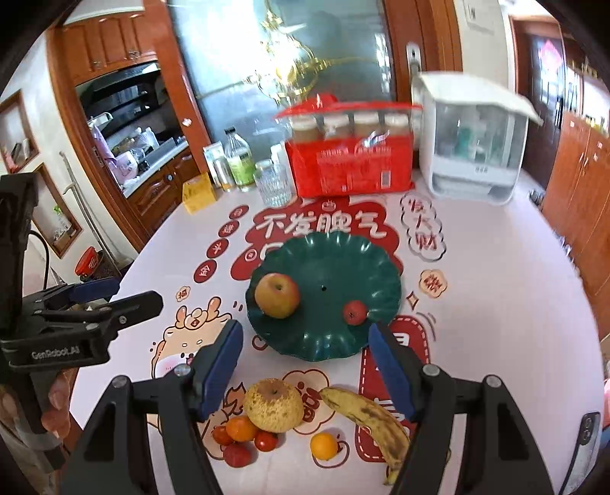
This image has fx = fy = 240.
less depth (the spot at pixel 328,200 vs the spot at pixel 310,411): The spot at pixel 310,411
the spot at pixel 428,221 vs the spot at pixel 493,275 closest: The spot at pixel 493,275
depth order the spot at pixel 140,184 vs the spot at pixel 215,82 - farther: The spot at pixel 140,184
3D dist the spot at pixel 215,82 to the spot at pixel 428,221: 71.1 centimeters
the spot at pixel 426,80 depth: 30.3 centimeters
